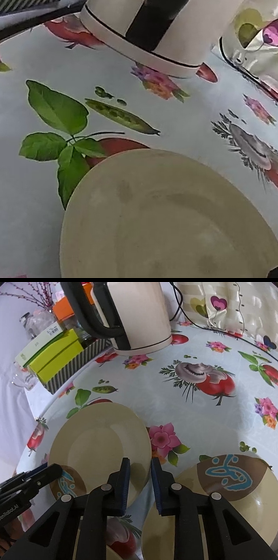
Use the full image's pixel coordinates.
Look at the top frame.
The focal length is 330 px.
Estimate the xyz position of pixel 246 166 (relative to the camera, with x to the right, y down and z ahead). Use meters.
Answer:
(0.094, 0.020, 0.277)

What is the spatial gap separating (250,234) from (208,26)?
0.20 m

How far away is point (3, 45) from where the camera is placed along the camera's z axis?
22.2 cm

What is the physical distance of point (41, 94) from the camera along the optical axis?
205 mm

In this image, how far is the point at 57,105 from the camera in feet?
0.67

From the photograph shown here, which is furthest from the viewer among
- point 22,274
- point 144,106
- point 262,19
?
point 262,19

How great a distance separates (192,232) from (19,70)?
0.503 feet

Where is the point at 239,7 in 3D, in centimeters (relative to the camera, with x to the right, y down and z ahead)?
(10.5, -14.3, 31.5)

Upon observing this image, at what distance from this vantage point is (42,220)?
0.462ft

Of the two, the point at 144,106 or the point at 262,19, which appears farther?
the point at 262,19

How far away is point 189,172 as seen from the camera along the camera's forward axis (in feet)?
0.63

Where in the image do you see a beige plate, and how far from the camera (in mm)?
[173, 240], 162 mm

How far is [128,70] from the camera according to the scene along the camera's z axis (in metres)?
0.29

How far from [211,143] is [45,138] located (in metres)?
0.14

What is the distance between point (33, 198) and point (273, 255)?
14.6cm

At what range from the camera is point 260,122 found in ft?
1.26

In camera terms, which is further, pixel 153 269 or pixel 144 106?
pixel 144 106

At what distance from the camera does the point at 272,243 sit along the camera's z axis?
18.9 cm
